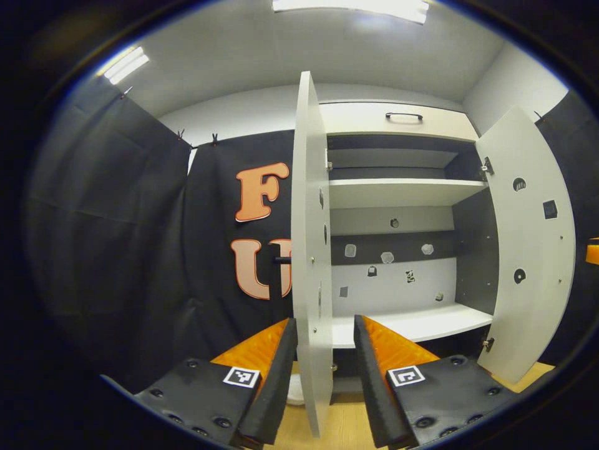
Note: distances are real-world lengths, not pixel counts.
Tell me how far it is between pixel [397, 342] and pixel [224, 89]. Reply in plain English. Looks like 2.532 m.
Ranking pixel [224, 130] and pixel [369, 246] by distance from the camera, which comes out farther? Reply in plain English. Pixel [224, 130] is deeper.
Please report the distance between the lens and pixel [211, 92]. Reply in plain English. Close to 1.646 m.
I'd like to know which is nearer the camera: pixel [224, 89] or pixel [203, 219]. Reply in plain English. Pixel [203, 219], I think.
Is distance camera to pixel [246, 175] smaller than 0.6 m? no
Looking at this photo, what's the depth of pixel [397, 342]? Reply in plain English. Approximately 0.093 m.
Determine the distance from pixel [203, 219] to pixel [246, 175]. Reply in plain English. Estimated: 0.316 m.
